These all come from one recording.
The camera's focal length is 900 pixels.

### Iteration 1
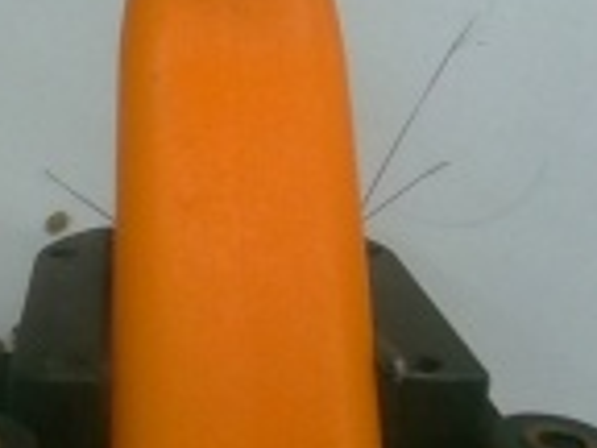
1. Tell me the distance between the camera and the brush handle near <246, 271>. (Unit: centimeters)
8
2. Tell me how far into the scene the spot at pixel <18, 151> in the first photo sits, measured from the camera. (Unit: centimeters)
22

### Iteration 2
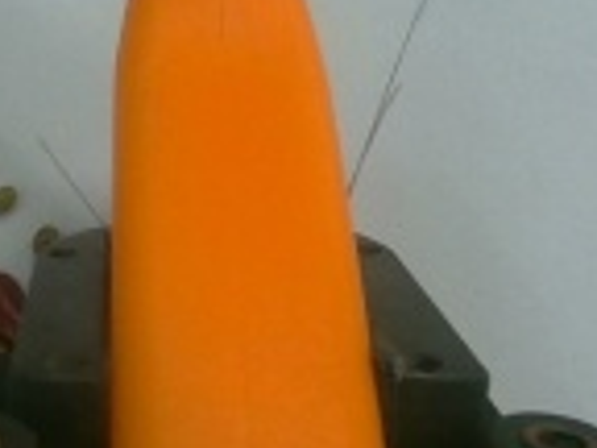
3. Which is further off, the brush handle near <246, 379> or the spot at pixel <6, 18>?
spot at pixel <6, 18>
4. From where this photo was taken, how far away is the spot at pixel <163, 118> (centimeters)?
9
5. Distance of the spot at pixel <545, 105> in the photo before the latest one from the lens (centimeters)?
26
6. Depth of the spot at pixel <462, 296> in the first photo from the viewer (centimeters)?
22
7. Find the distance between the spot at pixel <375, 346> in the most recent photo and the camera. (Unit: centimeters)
8
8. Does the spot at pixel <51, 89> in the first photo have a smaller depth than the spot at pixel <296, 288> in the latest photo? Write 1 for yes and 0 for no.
0
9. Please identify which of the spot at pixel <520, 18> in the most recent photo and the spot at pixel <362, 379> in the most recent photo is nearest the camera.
spot at pixel <362, 379> in the most recent photo
